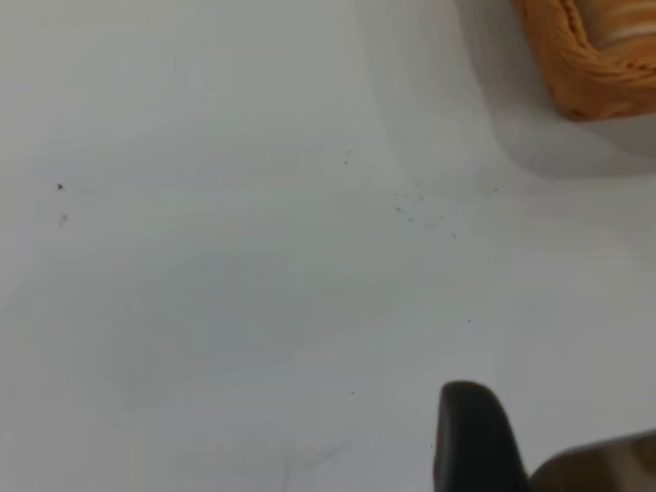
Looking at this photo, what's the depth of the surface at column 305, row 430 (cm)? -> About 41.9 centimeters
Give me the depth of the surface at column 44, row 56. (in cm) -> About 51.0 centimeters
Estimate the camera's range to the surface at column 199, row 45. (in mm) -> About 520 millimeters
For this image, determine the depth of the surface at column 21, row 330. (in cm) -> About 43.3 centimeters
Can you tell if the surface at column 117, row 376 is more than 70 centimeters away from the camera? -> No
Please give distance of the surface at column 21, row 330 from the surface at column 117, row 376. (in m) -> About 0.058 meters
